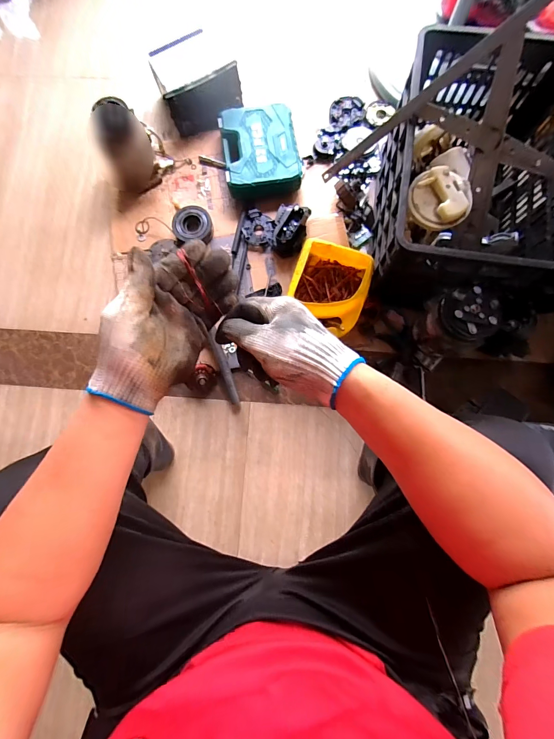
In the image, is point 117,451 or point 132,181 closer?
point 117,451

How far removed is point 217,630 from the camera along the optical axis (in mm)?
406

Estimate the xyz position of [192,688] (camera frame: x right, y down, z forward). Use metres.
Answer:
(-0.080, 0.299, 0.309)

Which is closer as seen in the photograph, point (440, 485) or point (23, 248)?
point (440, 485)

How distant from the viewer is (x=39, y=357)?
877 millimetres

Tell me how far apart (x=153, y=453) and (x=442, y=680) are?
60.4 centimetres

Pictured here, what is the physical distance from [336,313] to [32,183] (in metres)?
1.002

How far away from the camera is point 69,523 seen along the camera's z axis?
0.281m

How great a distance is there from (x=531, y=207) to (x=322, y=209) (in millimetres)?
488

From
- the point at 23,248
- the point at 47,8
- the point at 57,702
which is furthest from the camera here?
the point at 47,8

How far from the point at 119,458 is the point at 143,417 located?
0.042 meters

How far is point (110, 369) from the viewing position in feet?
0.923

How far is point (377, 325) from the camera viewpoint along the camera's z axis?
86.1 cm

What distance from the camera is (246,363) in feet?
1.098

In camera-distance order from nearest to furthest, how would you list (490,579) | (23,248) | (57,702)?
(490,579), (57,702), (23,248)

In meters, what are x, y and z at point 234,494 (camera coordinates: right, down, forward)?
(-0.103, 0.306, 0.806)

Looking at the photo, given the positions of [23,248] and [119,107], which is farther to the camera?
[23,248]

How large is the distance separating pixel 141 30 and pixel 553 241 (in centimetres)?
132.2

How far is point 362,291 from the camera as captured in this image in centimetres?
77.5

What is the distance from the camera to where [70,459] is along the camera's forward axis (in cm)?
27.8

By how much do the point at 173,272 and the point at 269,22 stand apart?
4.061 feet

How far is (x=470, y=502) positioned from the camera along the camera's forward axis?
0.821 ft

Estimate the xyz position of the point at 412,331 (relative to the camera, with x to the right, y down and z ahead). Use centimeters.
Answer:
(33.7, -9.5, 81.7)
